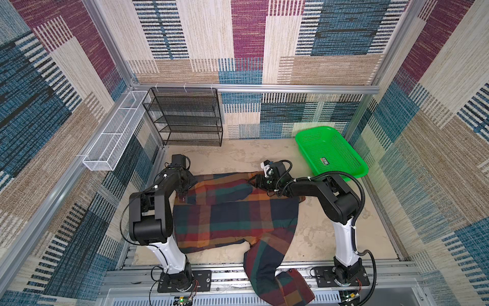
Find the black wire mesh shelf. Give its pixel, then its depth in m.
(181, 116), 1.128 m
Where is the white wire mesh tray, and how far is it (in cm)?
(108, 149), 73.1 cm
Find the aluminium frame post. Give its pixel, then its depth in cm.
(374, 85), 96.3 cm
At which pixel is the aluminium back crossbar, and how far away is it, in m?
(374, 88), 0.963 m
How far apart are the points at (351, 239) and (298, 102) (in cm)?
74.3
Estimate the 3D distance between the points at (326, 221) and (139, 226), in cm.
77.6
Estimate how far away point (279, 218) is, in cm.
89.7
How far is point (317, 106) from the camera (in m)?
1.11
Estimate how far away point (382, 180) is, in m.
0.96
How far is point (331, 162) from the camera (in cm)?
111.4
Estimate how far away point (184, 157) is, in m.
0.83
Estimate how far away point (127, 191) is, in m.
0.91
